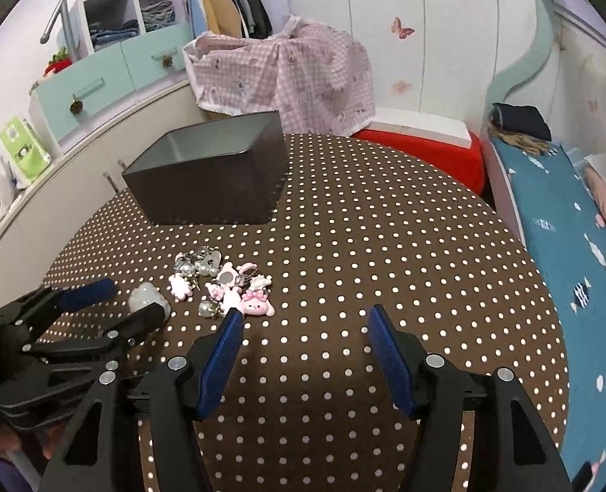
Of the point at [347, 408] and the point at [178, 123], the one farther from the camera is the point at [178, 123].
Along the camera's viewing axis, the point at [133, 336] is 119 mm out.
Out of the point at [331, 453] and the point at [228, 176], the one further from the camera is the point at [228, 176].
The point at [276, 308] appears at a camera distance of 160 mm.
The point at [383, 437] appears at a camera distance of 98 mm.
